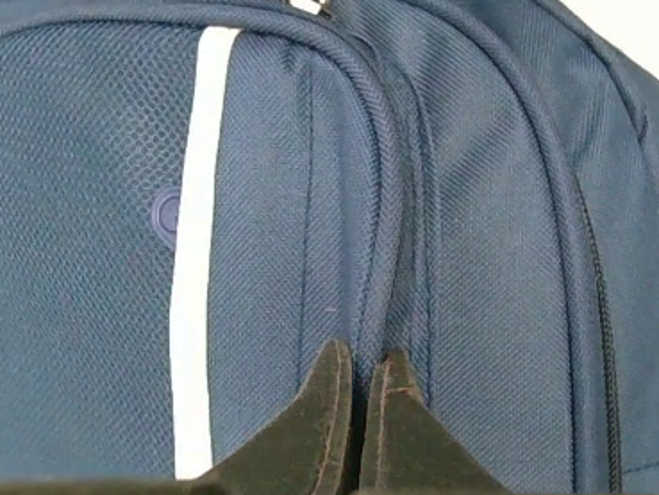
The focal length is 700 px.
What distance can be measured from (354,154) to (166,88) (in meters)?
0.047

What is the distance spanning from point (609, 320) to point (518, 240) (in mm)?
29

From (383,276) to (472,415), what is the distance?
1.43 inches

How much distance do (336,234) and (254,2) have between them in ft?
0.200

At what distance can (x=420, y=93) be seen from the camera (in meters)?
0.157

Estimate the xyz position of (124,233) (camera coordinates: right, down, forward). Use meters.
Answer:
(-0.045, -0.003, 0.161)

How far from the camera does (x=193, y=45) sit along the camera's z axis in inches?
6.44

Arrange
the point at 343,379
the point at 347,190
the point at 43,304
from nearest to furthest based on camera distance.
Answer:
the point at 343,379
the point at 347,190
the point at 43,304

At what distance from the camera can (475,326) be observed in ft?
0.473

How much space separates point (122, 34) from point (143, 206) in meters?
0.042

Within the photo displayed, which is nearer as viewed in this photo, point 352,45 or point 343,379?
point 343,379

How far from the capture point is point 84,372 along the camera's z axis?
6.48 inches

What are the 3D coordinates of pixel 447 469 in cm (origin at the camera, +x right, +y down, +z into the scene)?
(1.4, 2.6, 8.1)

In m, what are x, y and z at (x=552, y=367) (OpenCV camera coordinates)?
(0.047, 0.025, 0.144)

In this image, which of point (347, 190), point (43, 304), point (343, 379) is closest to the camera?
point (343, 379)

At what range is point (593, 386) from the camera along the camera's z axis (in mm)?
143

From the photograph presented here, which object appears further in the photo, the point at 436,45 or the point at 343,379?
the point at 436,45

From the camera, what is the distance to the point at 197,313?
6.08 inches

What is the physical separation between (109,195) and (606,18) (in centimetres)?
22.6

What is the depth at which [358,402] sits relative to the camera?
0.112 m

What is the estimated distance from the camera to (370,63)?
15.4 centimetres

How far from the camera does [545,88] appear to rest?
17.0 centimetres
